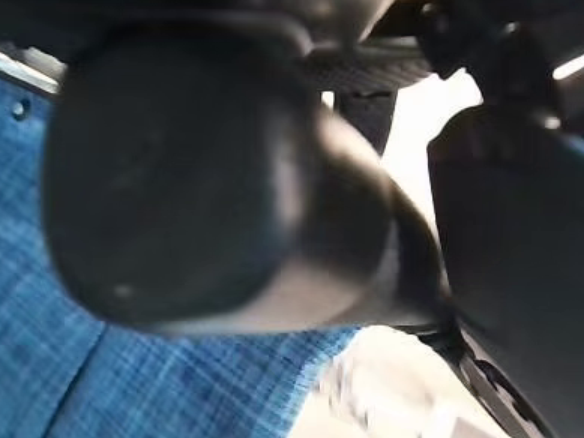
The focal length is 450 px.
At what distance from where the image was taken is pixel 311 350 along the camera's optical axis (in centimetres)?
16.6

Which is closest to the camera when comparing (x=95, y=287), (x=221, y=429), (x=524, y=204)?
(x=95, y=287)

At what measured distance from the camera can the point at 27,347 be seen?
0.699 feet

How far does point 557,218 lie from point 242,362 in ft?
0.459

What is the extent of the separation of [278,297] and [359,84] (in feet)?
0.226

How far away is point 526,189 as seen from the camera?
6.4cm

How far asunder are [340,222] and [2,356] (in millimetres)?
233

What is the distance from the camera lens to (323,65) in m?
0.091

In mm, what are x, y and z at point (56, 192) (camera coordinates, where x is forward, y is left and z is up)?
(45, 24, 3)

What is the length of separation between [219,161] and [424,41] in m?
0.048

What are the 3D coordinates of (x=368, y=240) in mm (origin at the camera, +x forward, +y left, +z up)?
(65, -11, -3)

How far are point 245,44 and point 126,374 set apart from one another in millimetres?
186

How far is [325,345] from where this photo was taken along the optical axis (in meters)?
0.165

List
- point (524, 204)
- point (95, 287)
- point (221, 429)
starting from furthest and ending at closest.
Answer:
point (221, 429)
point (524, 204)
point (95, 287)

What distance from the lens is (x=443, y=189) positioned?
0.078m

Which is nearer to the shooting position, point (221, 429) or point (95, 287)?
point (95, 287)

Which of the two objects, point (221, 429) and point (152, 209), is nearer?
point (152, 209)

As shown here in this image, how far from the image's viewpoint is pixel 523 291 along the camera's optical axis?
0.235 ft

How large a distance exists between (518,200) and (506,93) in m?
0.014

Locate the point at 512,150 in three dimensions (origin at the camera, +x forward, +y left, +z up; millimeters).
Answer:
(64, -29, 9)

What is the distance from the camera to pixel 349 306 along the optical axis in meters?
0.070

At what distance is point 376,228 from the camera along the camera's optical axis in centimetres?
6.7
